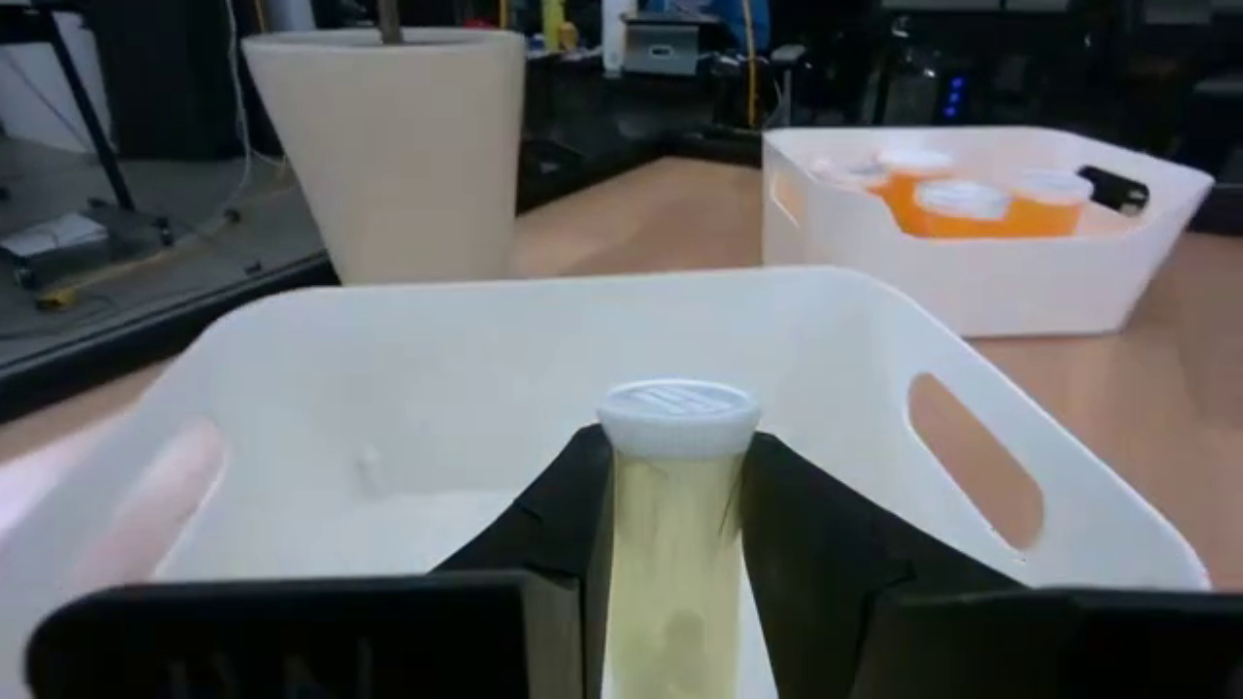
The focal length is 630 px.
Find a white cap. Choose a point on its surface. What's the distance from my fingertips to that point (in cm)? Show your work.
Where the fingertips would meet: pixel (685, 466), depth ~ 11.0 cm
White cap: pixel (671, 418), depth ~ 9.7 cm
Ahead = object depth - fingertip depth = 9.7 - 11.0 = -1.3 cm
Right of the fingertips ~ -0.3 cm
Down from the fingertips ~ -0.9 cm
Total distance = sqrt(ahead**2 + right**2 + down**2) = sqrt((-1.3)**2 + (-0.3)**2 + (-0.9)**2) = 1.6 cm
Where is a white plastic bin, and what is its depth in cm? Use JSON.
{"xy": [1024, 284], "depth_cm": 31.2}
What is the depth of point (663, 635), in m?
0.103
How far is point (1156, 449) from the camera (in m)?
0.251
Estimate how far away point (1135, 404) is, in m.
0.278
